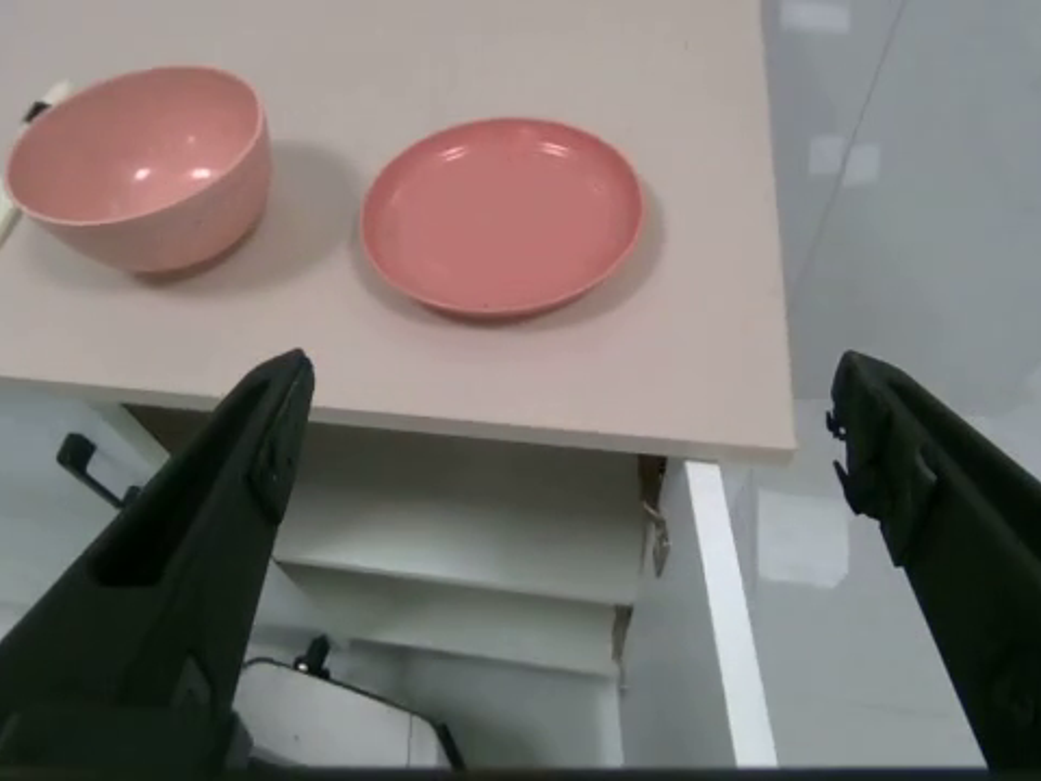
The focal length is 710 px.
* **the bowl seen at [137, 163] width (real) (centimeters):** 14.6
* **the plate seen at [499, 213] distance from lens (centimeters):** 44.0
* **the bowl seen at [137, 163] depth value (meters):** 0.455
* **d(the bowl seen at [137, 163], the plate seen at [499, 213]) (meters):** 0.238
